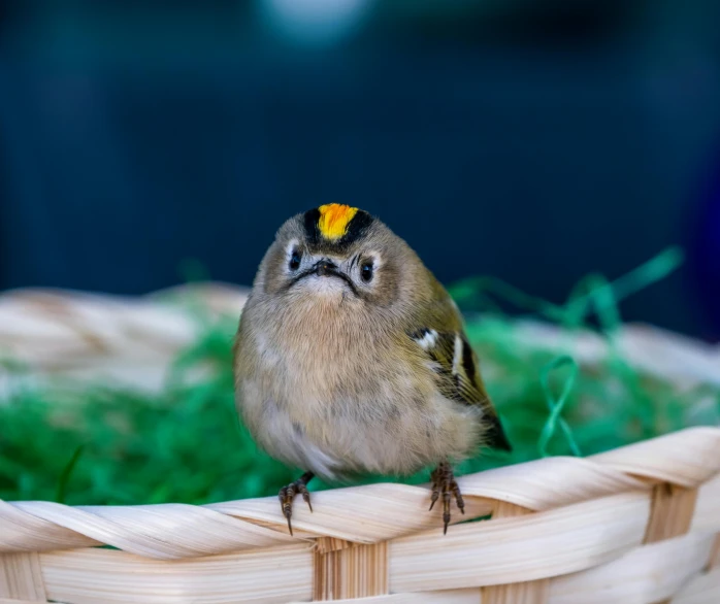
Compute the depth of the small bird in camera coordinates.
It's roughly 245 mm from the lens.
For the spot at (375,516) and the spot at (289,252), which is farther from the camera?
It would be the spot at (289,252).
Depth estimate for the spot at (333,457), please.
Roughly 249 mm.
